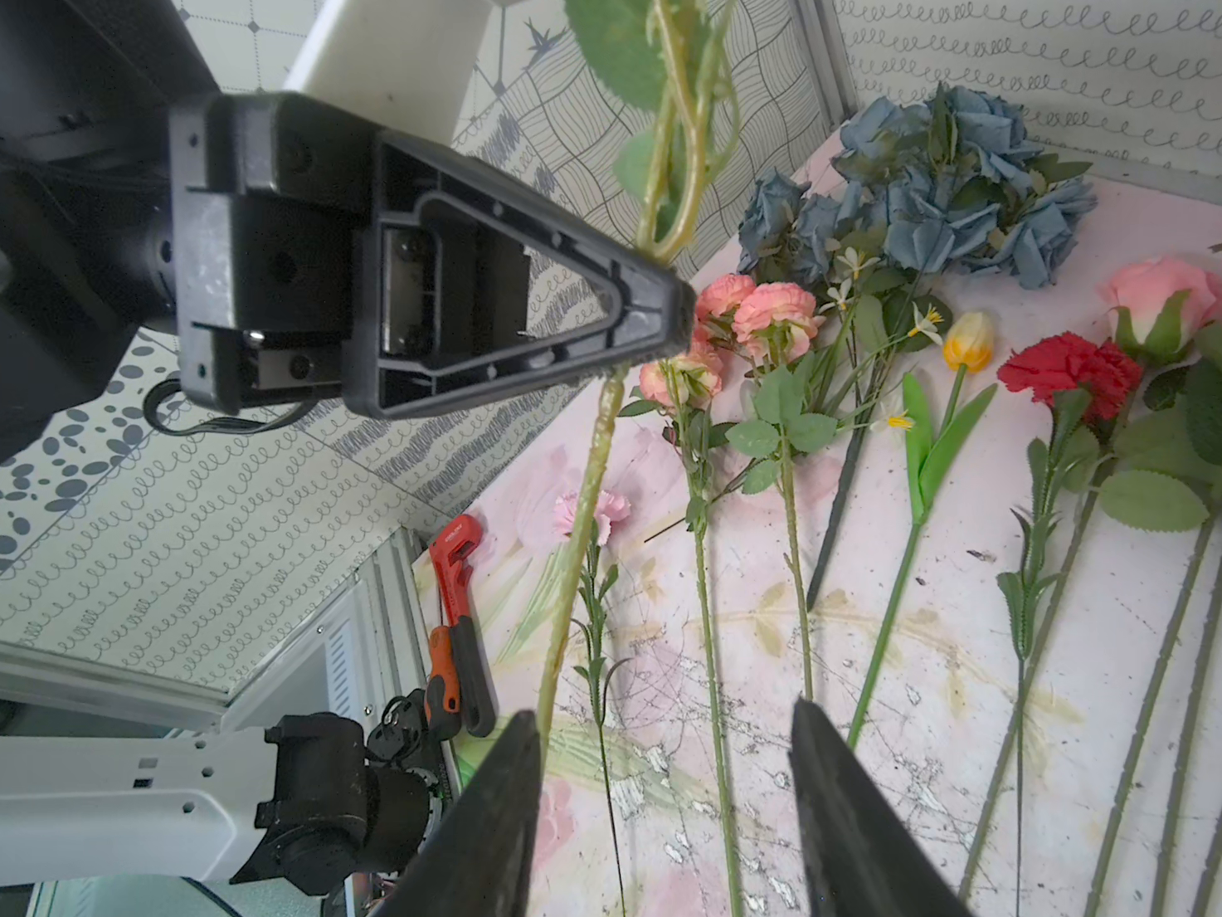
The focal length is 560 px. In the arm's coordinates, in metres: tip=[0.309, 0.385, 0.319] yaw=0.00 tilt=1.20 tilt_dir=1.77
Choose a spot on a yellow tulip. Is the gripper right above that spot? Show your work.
Yellow tulip: at (972, 338)
Spot straight below the gripper: (912, 859)
Gap right in the picture ~ 0.122 m
Gap up in the picture ~ 0.279 m
Picture right, in the arm's axes = (cos(yaw), sin(yaw)) = (cos(0.00), sin(0.00)) = (1.000, 0.000)
Picture up, in the arm's axes = (-sin(yaw), cos(yaw)) = (0.000, 1.000)
Move = gap right * picture right + gap up * picture up = 0.122 * (1.000, 0.000) + 0.279 * (0.000, 1.000) = (0.122, 0.279) m
Goal = tip + move = (0.309, 0.385) + (0.122, 0.279) = (0.431, 0.664) m
Length of the move = sqrt(0.122**2 + 0.279**2) = 0.305 m
Lined up (within 0.02 m)? 0.305 >= 0.02, so no
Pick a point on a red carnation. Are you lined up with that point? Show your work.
Red carnation: at (1066, 362)
Spot straight below the gripper: (912, 859)
Gap right in the picture ~ 0.157 m
Gap up in the picture ~ 0.219 m
Picture right, in the arm's axes = (cos(yaw), sin(yaw)) = (cos(0.00), sin(0.00)) = (1.000, 0.000)
Picture up, in the arm's axes = (-sin(yaw), cos(yaw)) = (0.000, 1.000)
Move = gap right * picture right + gap up * picture up = 0.157 * (1.000, 0.000) + 0.219 * (0.000, 1.000) = (0.157, 0.219) m
Goal = tip + move = (0.309, 0.385) + (0.157, 0.219) = (0.466, 0.604) m
Length of the move = sqrt(0.157**2 + 0.219**2) = 0.269 m
Lined up (within 0.02 m)? 0.269 >= 0.02, so no
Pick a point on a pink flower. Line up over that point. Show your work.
Pink flower: at (773, 324)
Spot straight below the gripper: (912, 859)
Gap right in the picture ~ -0.012 m
Gap up in the picture ~ 0.339 m
Picture right, in the arm's axes = (cos(yaw), sin(yaw)) = (cos(0.00), sin(0.00)) = (1.000, 0.000)
Picture up, in the arm's axes = (-sin(yaw), cos(yaw)) = (0.000, 1.000)
Move = gap right * picture right + gap up * picture up = -0.012 * (1.000, 0.000) + 0.339 * (0.000, 1.000) = (-0.012, 0.339) m
Goal = tip + move = (0.309, 0.385) + (-0.012, 0.339) = (0.297, 0.724) m
Length of the move = sqrt((-0.012)**2 + 0.339**2) = 0.339 m
Lined up before moving (within 0.02 m)? 0.339 >= 0.02, so no
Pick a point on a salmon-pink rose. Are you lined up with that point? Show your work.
Salmon-pink rose: at (1166, 296)
Spot straight below the gripper: (912, 859)
Gap right in the picture ~ 0.220 m
Gap up in the picture ~ 0.247 m
Picture right, in the arm's axes = (cos(yaw), sin(yaw)) = (cos(0.00), sin(0.00)) = (1.000, 0.000)
Picture up, in the arm's axes = (-sin(yaw), cos(yaw)) = (0.000, 1.000)
Move = gap right * picture right + gap up * picture up = 0.220 * (1.000, 0.000) + 0.247 * (0.000, 1.000) = (0.220, 0.247) m
Goal = tip + move = (0.309, 0.385) + (0.220, 0.247) = (0.529, 0.632) m
Length of the move = sqrt(0.220**2 + 0.247**2) = 0.331 m
Lined up (within 0.02 m)? 0.331 >= 0.02, so no
